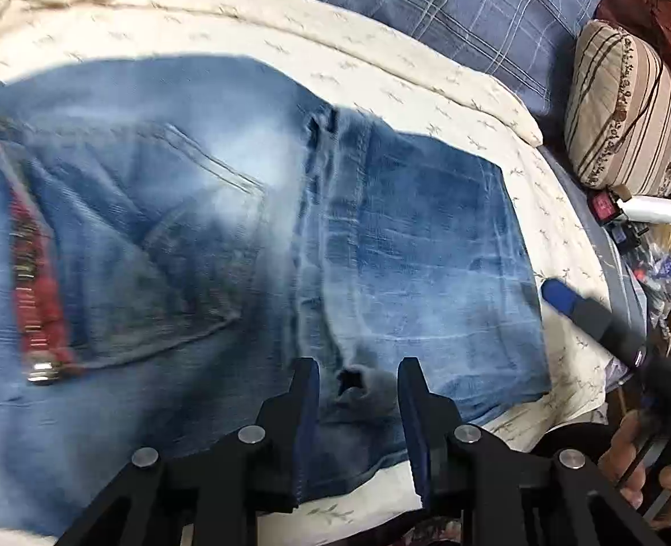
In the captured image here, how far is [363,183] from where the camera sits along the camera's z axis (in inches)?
7.18

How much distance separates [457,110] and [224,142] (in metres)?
0.30

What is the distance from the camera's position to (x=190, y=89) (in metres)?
0.15

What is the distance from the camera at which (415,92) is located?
329 mm

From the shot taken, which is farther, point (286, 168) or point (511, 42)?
point (511, 42)

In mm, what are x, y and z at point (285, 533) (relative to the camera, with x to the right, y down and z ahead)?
(-24, 114, 123)

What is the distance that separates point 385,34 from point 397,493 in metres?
0.46

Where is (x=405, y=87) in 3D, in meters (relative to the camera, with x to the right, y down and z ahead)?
(0.071, -0.192, 0.324)

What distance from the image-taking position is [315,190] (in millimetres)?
169

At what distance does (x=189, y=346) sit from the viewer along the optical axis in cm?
11.0

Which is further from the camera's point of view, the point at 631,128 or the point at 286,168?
the point at 631,128

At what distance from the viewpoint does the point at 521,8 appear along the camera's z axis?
0.39 m

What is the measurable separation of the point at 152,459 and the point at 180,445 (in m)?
0.03

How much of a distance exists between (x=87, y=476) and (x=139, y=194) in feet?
0.33

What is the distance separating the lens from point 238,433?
0.08 m

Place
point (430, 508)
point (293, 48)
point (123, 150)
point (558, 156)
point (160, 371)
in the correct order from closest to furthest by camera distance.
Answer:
point (430, 508) → point (160, 371) → point (123, 150) → point (293, 48) → point (558, 156)

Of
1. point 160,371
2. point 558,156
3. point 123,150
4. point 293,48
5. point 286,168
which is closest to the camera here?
point 160,371

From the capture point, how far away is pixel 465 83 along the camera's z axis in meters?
0.39

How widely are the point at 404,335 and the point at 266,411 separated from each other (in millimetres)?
85

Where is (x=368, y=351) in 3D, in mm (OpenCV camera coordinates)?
(14, 33, 143)

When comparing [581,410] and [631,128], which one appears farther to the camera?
[631,128]

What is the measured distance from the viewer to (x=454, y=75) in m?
0.39

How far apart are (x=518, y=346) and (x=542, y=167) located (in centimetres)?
34.4
